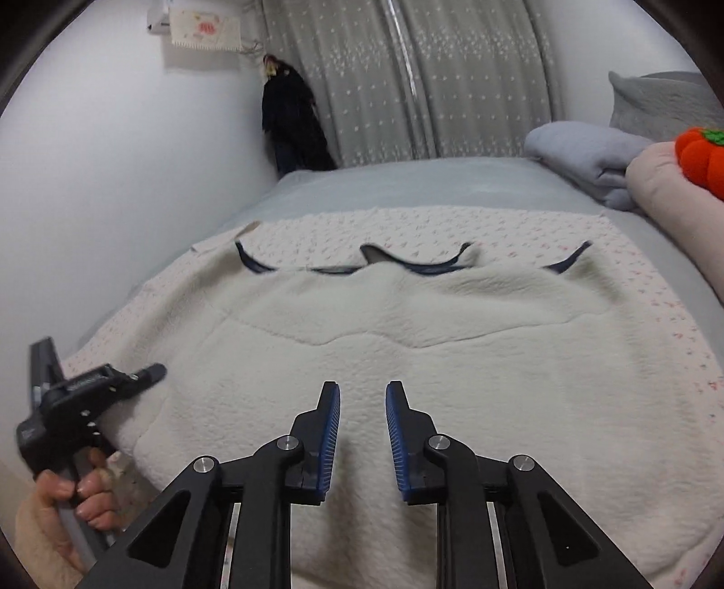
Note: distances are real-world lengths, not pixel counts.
Prompt: Point (394, 86) is how far from point (436, 447)?
Response: 2.19 meters

Prompt: Point (360, 189) is how far from point (455, 94)?
Response: 1.48 meters

Prompt: Point (295, 112) is how far from point (531, 138)?
Response: 1.57 meters

